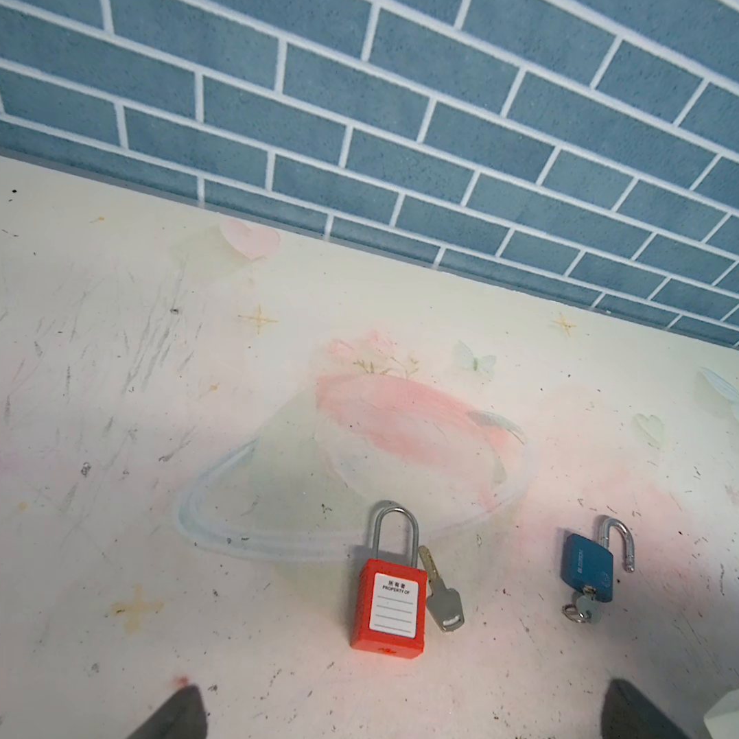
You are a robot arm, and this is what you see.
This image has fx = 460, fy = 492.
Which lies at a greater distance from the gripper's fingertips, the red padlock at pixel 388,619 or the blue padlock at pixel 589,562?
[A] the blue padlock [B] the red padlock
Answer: A
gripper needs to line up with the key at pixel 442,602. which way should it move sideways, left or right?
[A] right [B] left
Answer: A
